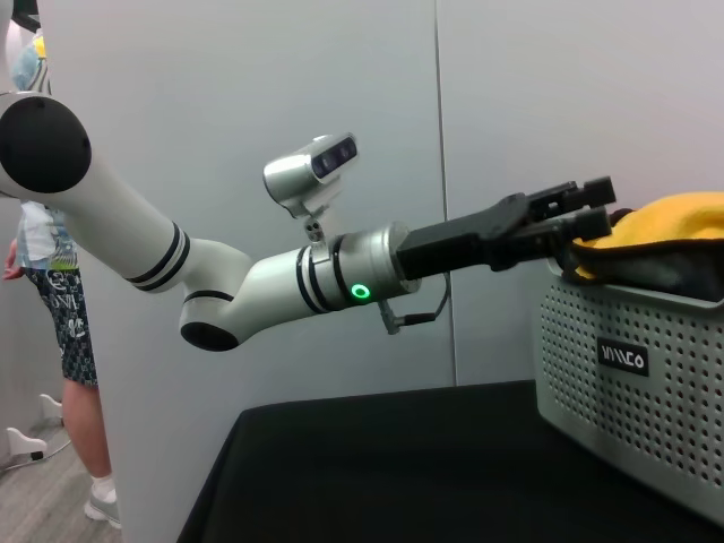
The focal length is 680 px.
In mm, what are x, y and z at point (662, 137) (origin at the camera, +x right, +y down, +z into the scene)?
(329, -153, 777)

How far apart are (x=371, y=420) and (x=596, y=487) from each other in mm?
243

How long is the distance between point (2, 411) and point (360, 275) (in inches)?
86.02

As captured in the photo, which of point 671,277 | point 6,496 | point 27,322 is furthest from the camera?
point 27,322

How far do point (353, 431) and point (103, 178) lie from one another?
360 millimetres

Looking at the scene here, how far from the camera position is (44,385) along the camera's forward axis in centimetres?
251.8

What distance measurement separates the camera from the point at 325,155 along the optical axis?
51.5 centimetres

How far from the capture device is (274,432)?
0.703 metres

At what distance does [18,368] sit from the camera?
2383mm

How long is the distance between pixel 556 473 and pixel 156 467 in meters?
0.440

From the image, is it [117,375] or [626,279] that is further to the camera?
[117,375]

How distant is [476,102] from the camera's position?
2.436ft

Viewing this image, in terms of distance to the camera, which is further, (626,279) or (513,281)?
(513,281)

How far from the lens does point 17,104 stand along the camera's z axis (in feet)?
1.393

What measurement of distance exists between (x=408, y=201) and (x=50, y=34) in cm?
40.5

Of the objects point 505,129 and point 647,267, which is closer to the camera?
point 647,267

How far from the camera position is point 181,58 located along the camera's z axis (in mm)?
708

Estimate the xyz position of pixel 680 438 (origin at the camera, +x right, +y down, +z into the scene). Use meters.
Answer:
(0.218, 0.116, 0.487)

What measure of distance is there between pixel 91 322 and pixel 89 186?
31.7 cm

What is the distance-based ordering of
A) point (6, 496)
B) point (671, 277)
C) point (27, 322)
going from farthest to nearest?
point (27, 322), point (6, 496), point (671, 277)

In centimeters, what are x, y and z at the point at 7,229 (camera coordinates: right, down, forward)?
(-121.8, -14.9, 232.6)

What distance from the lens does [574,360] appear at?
1.953 ft

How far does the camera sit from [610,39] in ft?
2.444
